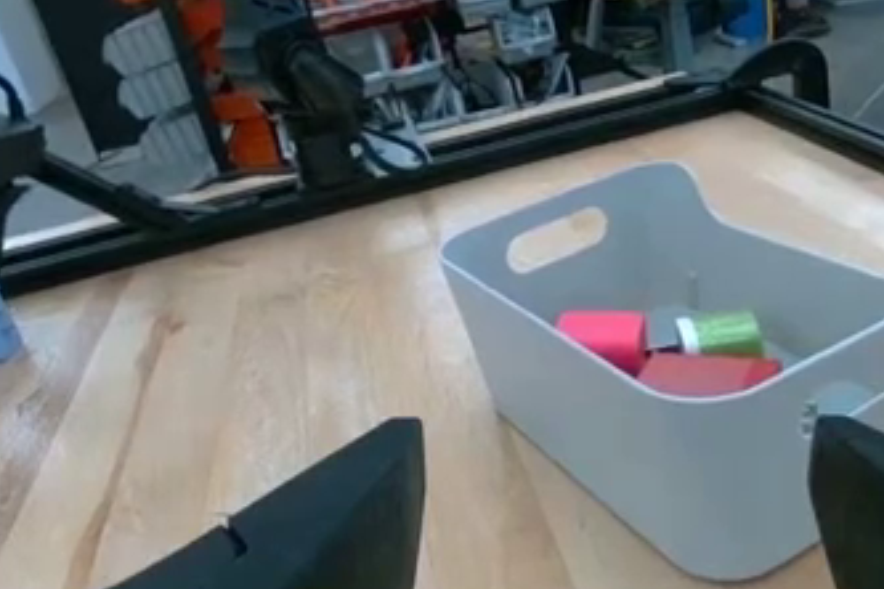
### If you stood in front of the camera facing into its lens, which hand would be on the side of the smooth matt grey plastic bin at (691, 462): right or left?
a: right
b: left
b: left

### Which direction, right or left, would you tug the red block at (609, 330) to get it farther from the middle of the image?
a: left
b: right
b: right

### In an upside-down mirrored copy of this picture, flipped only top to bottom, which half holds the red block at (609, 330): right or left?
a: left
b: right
b: right

